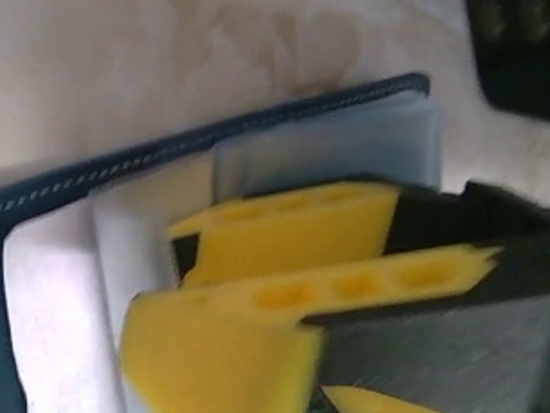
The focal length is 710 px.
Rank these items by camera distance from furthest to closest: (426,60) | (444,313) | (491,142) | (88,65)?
1. (491,142)
2. (426,60)
3. (88,65)
4. (444,313)

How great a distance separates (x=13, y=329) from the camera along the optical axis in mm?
149

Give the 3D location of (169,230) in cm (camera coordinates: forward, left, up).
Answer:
(16.3, 2.4, -0.6)

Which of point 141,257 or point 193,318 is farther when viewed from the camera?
point 141,257

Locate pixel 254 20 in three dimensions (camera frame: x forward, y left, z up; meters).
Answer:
(0.181, 0.005, 0.048)

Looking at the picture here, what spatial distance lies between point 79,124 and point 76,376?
0.198 ft

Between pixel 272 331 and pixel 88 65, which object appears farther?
pixel 88 65

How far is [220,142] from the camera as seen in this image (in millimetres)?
180

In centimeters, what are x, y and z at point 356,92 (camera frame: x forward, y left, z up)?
(21.8, -2.4, 3.4)

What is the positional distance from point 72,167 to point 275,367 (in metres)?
0.07

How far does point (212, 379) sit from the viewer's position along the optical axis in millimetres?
114

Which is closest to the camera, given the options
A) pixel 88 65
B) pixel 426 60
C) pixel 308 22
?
pixel 88 65

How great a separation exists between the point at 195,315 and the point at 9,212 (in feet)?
0.17

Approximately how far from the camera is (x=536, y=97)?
15.0 cm

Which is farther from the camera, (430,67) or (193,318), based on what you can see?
(430,67)

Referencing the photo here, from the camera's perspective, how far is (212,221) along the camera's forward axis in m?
0.17

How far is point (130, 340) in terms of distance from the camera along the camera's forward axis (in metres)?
0.13

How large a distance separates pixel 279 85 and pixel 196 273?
6.1 centimetres

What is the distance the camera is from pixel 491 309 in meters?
0.11

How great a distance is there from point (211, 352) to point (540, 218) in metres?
0.07

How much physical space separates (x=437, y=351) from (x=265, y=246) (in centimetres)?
6.2

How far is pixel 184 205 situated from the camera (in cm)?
16.9

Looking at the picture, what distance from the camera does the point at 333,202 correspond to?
0.553 ft
